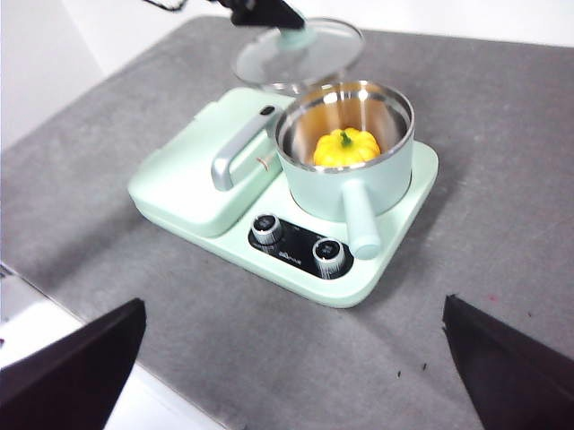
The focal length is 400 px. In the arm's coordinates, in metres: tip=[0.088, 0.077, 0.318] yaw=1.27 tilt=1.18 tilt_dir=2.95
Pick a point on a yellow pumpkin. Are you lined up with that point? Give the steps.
Yellow pumpkin: pixel (345, 148)
Going straight down, the gripper lands: below the image
Offset right in the image ≈ 0.016 m
Offset up in the image ≈ 0.325 m
Image right, in the arm's axes = (cos(yaw), sin(yaw)) = (cos(1.27), sin(1.27)) = (0.296, 0.955)
Image up, in the arm's axes = (-sin(yaw), cos(yaw)) = (-0.955, 0.296)
Move = offset right × image right + offset up × image up = 0.016 × (0.296, 0.955) + 0.325 × (-0.955, 0.296) = (-0.306, 0.111) m
Goal = tip + move = (0.088, 0.077) + (-0.306, 0.111) = (-0.218, 0.188) m
Distance to move = √((-0.306)² + 0.111²) = 0.326 m
Lined up (within 0.02 m)? 0.326 ≥ 0.02, so no
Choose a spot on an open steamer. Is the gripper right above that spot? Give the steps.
Open steamer: pixel (359, 179)
Going straight down, the gripper lands: below the image
Offset right in the image ≈ 0.026 m
Offset up in the image ≈ 0.258 m
Image right, in the arm's axes = (cos(yaw), sin(yaw)) = (cos(1.27), sin(1.27)) = (0.296, 0.955)
Image up, in the arm's axes = (-sin(yaw), cos(yaw)) = (-0.955, 0.296)
Move = offset right × image right + offset up × image up = 0.026 × (0.296, 0.955) + 0.258 × (-0.955, 0.296) = (-0.239, 0.101) m
Goal = tip + move = (0.088, 0.077) + (-0.239, 0.101) = (-0.151, 0.178) m
Distance to move = √((-0.239)² + 0.101²) = 0.259 m
Lined up (within 0.02 m)? 0.259 ≥ 0.02, so no
